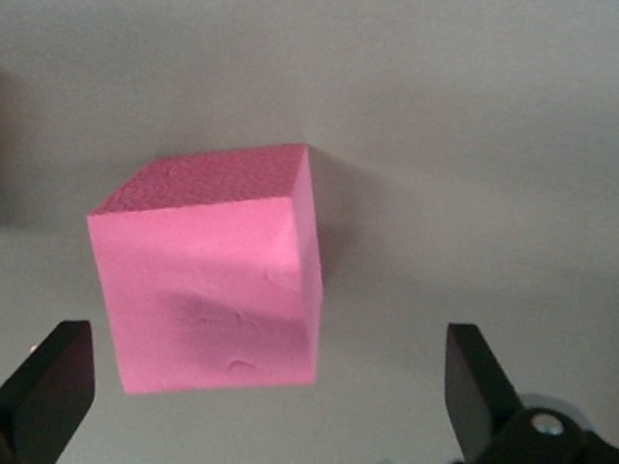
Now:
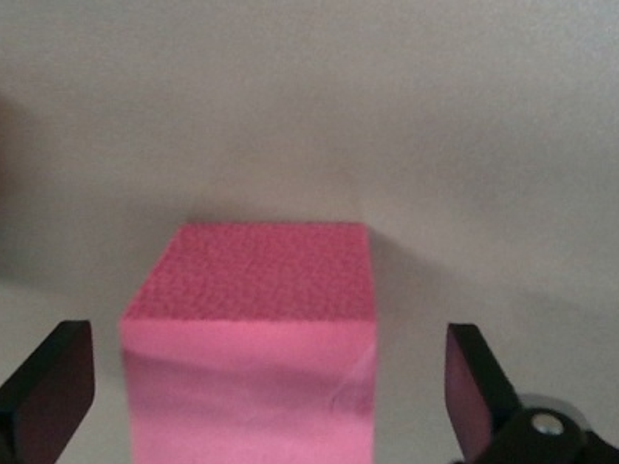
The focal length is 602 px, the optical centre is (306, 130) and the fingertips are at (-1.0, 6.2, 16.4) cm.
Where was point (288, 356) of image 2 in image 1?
[224, 233]
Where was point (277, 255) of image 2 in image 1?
[225, 168]
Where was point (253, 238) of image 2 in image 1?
[208, 161]
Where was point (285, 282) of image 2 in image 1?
[226, 182]
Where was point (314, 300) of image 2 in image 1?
[245, 189]
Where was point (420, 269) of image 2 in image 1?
[361, 180]
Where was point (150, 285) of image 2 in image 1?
[116, 195]
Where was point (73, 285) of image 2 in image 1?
[68, 223]
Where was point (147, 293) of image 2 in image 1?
[113, 199]
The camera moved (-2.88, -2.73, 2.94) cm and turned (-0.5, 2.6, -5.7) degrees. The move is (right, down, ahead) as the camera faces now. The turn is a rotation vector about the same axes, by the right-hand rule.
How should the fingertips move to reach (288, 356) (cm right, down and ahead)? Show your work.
Same point in image 1: (224, 233)
Lens distortion: small
Corrected for the turn = (224, 233) rotated by (0.5, -2.6, 5.7) degrees = (187, 218)
Disparity in y = 218 - 356 = -138 px
Pixels from centre = 218 - 130 = 88 px
Depth = (focal length * move down - pixels from centre * move ahead) / disparity = (602 * (-2.73) - 88 * 2.94) / (-138) = (-1643.46 - 258.72) / (-138) = -1902.18 / (-138) = 13.8 cm
Right of the camera = (x - centre x) * depth / focal length = (288 - 306) * 13.8 / 602 = -0.4 cm
Down from the camera = (y - centre y) * depth / focal length = (356 - 130) * 13.8 / 602 = 5.2 cm
From the fingertips = (right, down, depth) - fingertips = (-0.4, 5.2, 13.8) - (-1.0, 6.2, 16.4) = (0.6, -1.0, -2.6) cm
Would closing now pinch that exact spot? maybe
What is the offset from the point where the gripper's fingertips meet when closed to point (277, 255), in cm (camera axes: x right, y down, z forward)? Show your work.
Same point in image 1: (225, 168)
Lens distortion: small
Corrected for the turn = (225, 168) rotated by (0.5, -2.6, 5.7) degrees = (194, 153)
Disparity in y = 153 - 255 = -102 px
Pixels from centre = 153 - 130 = 23 px
Depth = (focal length * move down - pixels from centre * move ahead) / disparity = (602 * (-2.73) - 23 * 2.94) / (-102) = (-1643.46 - 67.62) / (-102) = -1711.08 / (-102) = 16.8 cm
Right of the camera = (x - centre x) * depth / focal length = (277 - 306) * 16.8 / 602 = -0.8 cm
Down from the camera = (y - centre y) * depth / focal length = (255 - 130) * 16.8 / 602 = 3.5 cm
From the fingertips = (right, down, depth) - fingertips = (-0.8, 3.5, 16.8) - (-1.0, 6.2, 16.4) = (0.2, -2.7, 0.4) cm
Would closing now pinch that exact spot? no
